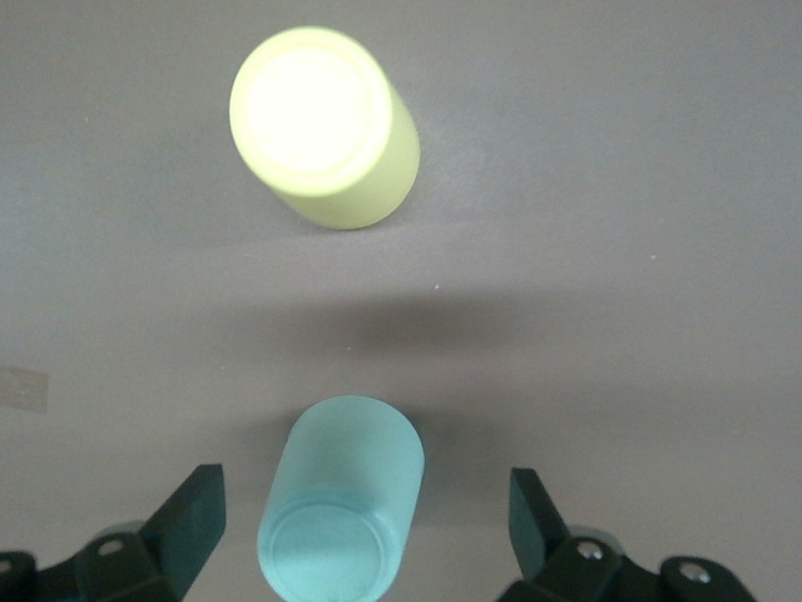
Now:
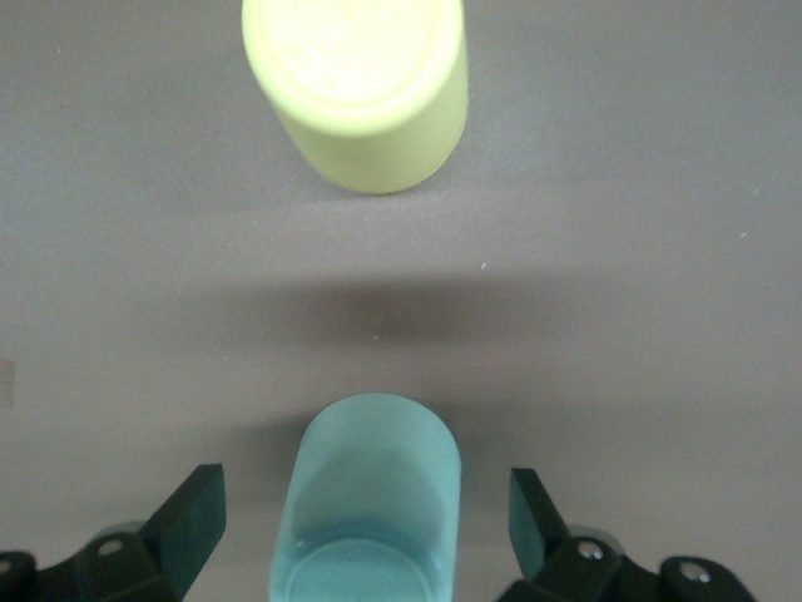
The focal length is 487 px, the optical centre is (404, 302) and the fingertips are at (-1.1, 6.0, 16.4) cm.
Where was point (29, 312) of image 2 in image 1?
[60, 332]
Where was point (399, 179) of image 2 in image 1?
[363, 218]
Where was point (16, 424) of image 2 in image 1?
[48, 427]
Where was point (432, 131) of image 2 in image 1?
[381, 185]
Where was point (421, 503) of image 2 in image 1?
[380, 482]
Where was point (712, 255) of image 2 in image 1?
[629, 273]
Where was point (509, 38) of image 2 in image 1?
[451, 100]
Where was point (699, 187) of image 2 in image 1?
[615, 218]
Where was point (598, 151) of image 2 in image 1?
[528, 190]
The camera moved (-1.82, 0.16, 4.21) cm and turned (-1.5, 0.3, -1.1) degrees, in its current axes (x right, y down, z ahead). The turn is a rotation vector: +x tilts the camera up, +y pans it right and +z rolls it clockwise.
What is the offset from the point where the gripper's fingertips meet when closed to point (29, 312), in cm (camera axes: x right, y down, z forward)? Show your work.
In image 1: (60, 332)
Lens distortion: small
Without the rotation = (60, 332) rotated by (1.5, -0.3, 1.1) degrees = (56, 313)
Shift in x = 56 - 29 = 27 px
Pixels from centre = 56 - 404 = -348 px
Depth = (focal length × move right - pixels from centre × move ahead) / shift = (487 × (-1.82) - (-348) × 4.21) / 27 = (-886.34 - (-1465.08)) / 27 = 578.74 / 27 = 21.4 cm
Right of the camera ≈ -16.7 cm
Down from the camera ≈ 0.4 cm
From the fingertips = (right, down, depth) - fingertips = (-16.7, 0.4, 21.4) - (-1.1, 6.0, 16.4) = (-15.6, -5.6, 5.0) cm
Between the fingers? no
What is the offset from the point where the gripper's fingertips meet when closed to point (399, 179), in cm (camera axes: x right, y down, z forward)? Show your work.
In image 1: (363, 218)
Lens distortion: small
Without the rotation = (363, 218) rotated by (1.5, -0.3, 1.1) degrees = (362, 204)
Shift in x = 362 - 399 = -37 px
Pixels from centre = 362 - 404 = -42 px
Depth = (focal length × move right - pixels from centre × move ahead) / shift = (487 × (-1.82) - (-42) × 4.21) / (-37) = (-886.34 - (-176.82)) / (-37) = -709.52 / (-37) = 19.2 cm
Right of the camera = (x - centre x) × depth / focal length = (399 - 404) × 19.2 / 487 = -0.2 cm
Down from the camera = (y - centre y) × depth / focal length = (179 - 302) × 19.2 / 487 = -4.8 cm
From the fingertips = (right, down, depth) - fingertips = (-0.2, -4.8, 19.2) - (-1.1, 6.0, 16.4) = (0.9, -10.8, 2.8) cm
Between the fingers? no
